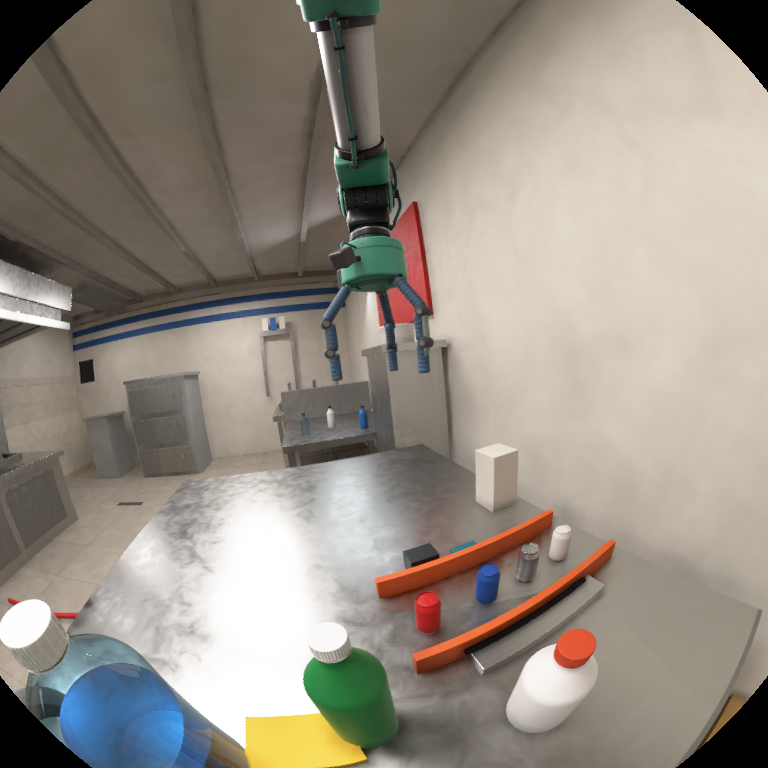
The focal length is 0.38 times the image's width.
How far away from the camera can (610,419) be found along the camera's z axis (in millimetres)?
831

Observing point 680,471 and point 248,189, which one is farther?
point 248,189

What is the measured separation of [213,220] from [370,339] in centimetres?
250.2

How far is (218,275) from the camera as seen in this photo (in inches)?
165.18

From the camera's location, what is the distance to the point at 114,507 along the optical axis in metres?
2.346

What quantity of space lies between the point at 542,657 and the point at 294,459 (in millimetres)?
2186

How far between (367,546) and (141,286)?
212.64 inches

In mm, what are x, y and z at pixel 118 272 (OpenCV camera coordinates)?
(-3884, -1631, 2763)

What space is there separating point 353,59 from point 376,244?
0.252 m

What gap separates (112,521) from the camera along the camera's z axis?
2021mm

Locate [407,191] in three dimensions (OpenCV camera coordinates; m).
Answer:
(0.202, -1.654, 2.116)

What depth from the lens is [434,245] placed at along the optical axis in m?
1.888

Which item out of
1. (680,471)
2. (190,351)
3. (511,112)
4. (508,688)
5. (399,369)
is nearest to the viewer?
(508,688)

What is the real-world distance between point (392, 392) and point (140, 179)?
9.109 feet

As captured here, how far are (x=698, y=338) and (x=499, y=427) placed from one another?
3.704 ft

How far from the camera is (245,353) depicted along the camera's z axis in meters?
4.713

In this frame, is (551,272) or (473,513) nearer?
(473,513)

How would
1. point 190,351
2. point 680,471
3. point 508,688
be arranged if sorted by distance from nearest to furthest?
point 508,688 → point 680,471 → point 190,351

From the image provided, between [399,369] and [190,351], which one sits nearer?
[399,369]

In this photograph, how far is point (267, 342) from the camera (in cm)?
482.2

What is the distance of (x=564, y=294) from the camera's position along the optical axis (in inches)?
38.15

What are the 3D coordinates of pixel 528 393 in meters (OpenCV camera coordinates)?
(0.685, 0.045, 1.262)

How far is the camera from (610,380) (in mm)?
821
